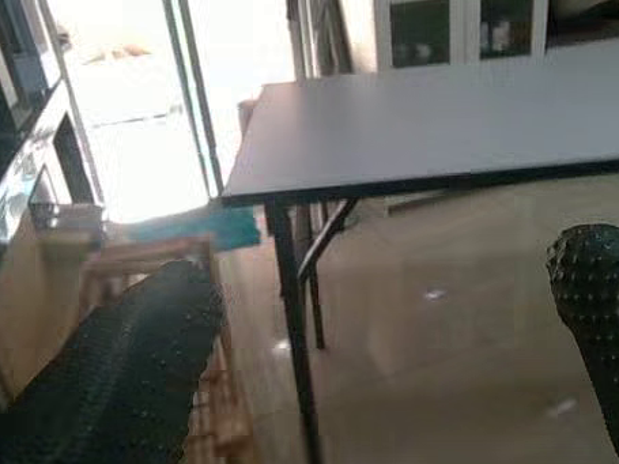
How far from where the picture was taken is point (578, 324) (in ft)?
0.289

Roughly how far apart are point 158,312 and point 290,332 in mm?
693

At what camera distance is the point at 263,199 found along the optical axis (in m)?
0.660

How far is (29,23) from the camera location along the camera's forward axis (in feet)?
3.865

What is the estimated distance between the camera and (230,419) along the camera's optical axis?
2.186ft

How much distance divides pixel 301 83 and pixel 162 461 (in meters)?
0.988

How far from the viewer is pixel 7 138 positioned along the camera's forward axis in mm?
934

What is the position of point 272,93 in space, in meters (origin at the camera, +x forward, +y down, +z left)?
(0.988, -0.247, 0.065)

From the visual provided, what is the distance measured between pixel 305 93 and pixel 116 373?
3.076 ft

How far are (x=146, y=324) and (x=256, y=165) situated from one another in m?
0.670

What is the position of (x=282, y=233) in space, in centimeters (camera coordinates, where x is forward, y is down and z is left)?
(69.2, 0.2, 3.4)

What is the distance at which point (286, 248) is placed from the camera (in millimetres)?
705

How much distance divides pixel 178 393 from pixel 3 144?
976mm

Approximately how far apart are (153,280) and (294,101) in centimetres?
88.2

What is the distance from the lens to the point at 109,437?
64 mm

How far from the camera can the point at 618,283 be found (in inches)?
3.11

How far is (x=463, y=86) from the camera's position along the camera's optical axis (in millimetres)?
910

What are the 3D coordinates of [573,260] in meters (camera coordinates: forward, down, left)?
(0.090, 0.005, -0.044)
